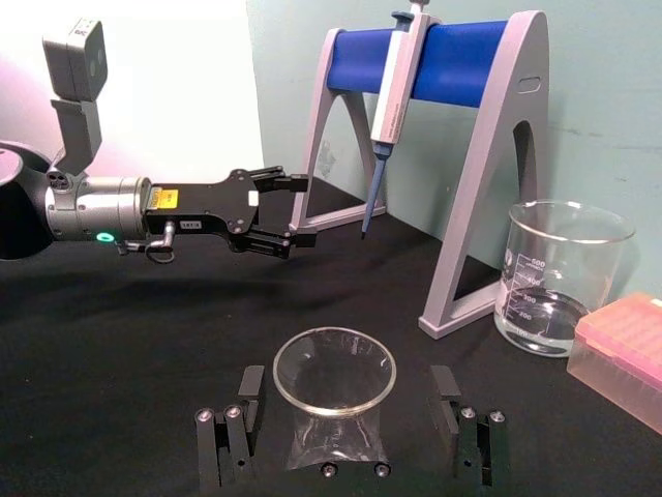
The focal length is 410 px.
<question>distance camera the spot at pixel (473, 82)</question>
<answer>0.345 m</answer>
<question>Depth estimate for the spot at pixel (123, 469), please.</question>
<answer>0.272 m</answer>
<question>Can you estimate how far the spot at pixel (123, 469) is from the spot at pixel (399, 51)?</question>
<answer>0.406 m</answer>
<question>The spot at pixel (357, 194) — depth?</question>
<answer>0.748 m</answer>
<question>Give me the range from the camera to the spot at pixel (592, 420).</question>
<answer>0.297 m</answer>
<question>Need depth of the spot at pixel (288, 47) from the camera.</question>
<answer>0.822 m</answer>
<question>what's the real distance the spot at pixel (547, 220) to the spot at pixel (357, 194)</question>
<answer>0.402 m</answer>
